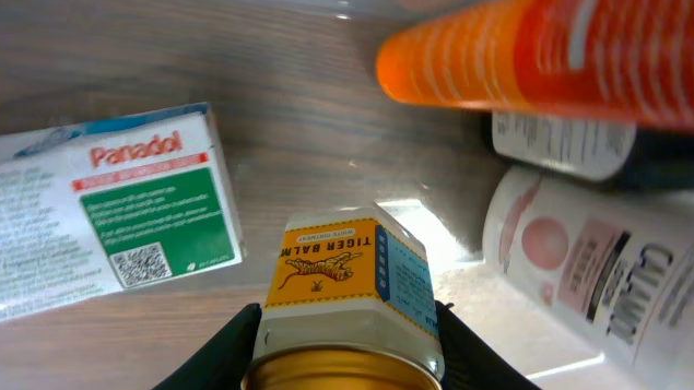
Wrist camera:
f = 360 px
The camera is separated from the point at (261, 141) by 139 mm.
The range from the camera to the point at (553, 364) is 247 mm.
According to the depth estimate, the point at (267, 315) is 75 mm from the camera.
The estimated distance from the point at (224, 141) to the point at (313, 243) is 69 mm.
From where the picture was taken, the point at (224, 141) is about 134 mm away.
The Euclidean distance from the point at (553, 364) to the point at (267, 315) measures 255 mm.
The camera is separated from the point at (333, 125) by 145 mm.
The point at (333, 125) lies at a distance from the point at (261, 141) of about 30 mm.
